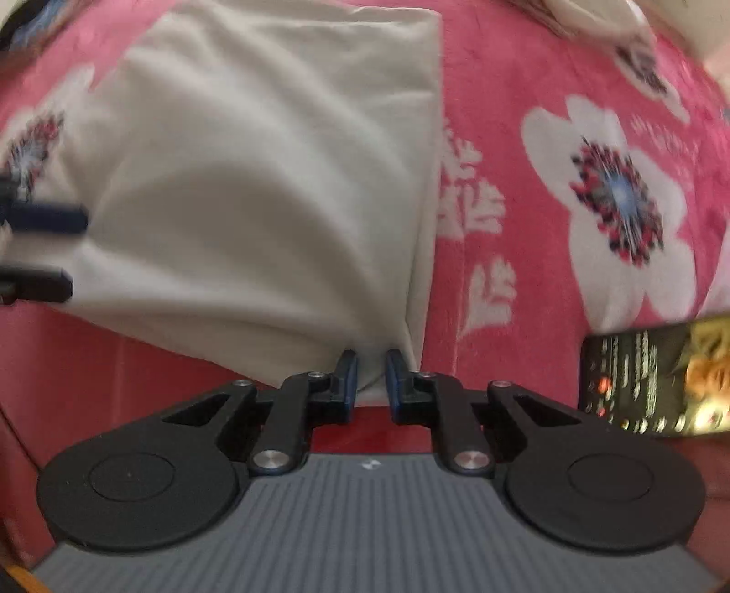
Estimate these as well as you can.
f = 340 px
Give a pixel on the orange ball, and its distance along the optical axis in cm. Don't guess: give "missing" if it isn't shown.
missing
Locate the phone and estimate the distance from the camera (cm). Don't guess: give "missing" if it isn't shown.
(657, 378), 14.5 cm
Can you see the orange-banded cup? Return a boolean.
false
